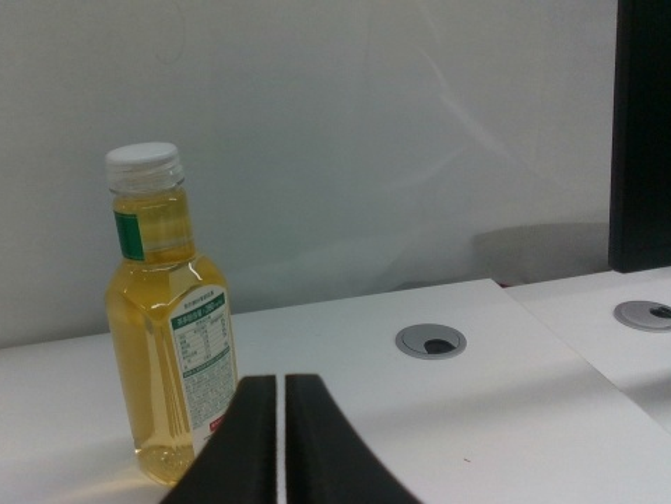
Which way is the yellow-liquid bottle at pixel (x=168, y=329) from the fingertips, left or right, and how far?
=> 2.2 inches to the left.
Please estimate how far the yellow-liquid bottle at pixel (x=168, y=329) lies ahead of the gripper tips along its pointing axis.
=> ~8.0 inches.
